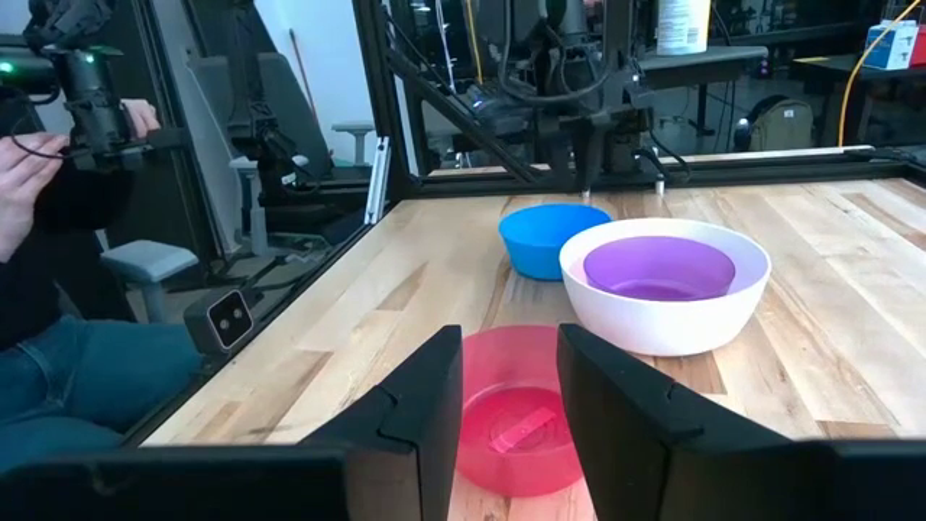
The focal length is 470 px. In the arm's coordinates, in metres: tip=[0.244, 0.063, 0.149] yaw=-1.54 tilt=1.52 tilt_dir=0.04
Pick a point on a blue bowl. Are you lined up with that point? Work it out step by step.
Blue bowl: pixel (538, 229)
Spot straight below the gripper: below the image
Gap right in the image ~ 0.053 m
Gap up in the image ~ 0.422 m
Image right, in the arm's axes = (cos(yaw), sin(yaw)) = (cos(-1.54), sin(-1.54)) = (0.031, -1.000)
Image up, in the arm's axes = (-sin(yaw), cos(yaw)) = (1.000, 0.031)
Move = gap right * image right + gap up * image up = 0.053 * (0.031, -1.000) + 0.422 * (1.000, 0.031) = (0.424, -0.040) m
New position = tip + move = (0.244, 0.063) + (0.424, -0.040) = (0.668, 0.023) m
Distance to move = sqrt(0.424**2 + (-0.040)**2) = 0.426 m
Lined up (within 0.02 m)? 0.426 >= 0.02, so no
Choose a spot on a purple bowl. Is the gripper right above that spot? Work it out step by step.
Purple bowl: pixel (644, 268)
Spot straight below the gripper: below the image
Gap right in the image ~ 0.139 m
Gap up in the image ~ 0.315 m
Image right, in the arm's axes = (cos(yaw), sin(yaw)) = (cos(-1.54), sin(-1.54)) = (0.031, -1.000)
Image up, in the arm's axes = (-sin(yaw), cos(yaw)) = (1.000, 0.031)
Move = gap right * image right + gap up * image up = 0.139 * (0.031, -1.000) + 0.315 * (1.000, 0.031) = (0.319, -0.129) m
New position = tip + move = (0.244, 0.063) + (0.319, -0.129) = (0.563, -0.066) m
Distance to move = sqrt(0.319**2 + (-0.129)**2) = 0.344 m
Lined up (within 0.02 m)? 0.344 >= 0.02, so no
